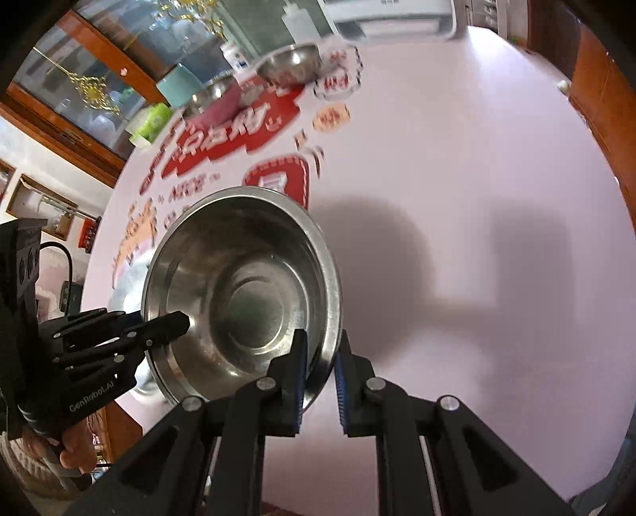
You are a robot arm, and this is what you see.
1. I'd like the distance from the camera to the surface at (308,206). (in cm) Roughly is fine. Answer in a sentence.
The estimated depth of the surface at (308,206) from the camera is 24 centimeters.
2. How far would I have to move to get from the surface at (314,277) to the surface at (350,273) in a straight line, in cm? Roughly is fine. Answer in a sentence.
Between the surface at (314,277) and the surface at (350,273), the distance is 7 centimeters.
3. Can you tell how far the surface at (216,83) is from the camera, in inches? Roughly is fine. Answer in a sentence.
The camera sees the surface at (216,83) at a depth of 13 inches.
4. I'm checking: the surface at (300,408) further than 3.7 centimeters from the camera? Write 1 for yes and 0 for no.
1
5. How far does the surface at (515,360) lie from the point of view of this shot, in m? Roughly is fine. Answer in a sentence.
The range from the camera to the surface at (515,360) is 0.14 meters.
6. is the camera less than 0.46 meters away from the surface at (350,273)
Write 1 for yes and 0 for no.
1
